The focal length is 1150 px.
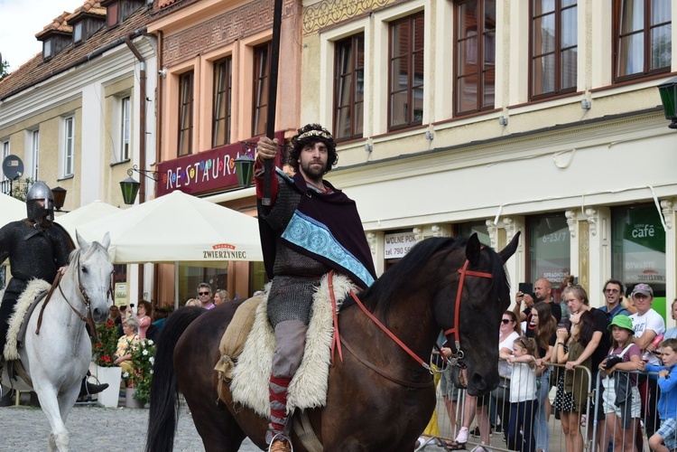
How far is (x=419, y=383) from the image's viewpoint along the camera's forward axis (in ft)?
20.1

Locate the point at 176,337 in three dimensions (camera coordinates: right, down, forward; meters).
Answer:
(-1.15, 0.79, 8.13)

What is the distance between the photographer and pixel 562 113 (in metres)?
17.3

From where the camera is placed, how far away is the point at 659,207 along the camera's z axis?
605 inches

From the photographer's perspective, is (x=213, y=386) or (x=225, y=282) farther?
(x=225, y=282)

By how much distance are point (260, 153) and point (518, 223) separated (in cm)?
1239

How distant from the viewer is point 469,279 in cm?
593

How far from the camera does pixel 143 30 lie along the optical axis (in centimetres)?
2948

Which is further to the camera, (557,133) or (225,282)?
(225,282)

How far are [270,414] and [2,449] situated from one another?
631 centimetres

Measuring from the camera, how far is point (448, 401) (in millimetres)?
12859

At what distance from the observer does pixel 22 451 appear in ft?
38.4

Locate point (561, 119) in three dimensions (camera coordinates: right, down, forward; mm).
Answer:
(3355, -1599, 17297)

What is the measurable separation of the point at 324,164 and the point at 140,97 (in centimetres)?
2367

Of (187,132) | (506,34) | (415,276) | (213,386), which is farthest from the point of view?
(187,132)

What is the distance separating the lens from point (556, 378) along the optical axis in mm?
11414

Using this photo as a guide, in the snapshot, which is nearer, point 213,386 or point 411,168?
point 213,386

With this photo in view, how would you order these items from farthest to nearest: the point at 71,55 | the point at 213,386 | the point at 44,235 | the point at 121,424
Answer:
the point at 71,55, the point at 121,424, the point at 44,235, the point at 213,386

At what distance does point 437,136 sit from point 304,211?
13.5 meters

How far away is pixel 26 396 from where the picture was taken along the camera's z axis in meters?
17.9

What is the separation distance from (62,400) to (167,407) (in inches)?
104

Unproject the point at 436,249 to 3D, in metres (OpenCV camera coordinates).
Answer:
(0.53, 0.12, 6.19)

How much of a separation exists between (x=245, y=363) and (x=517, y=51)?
12429 mm
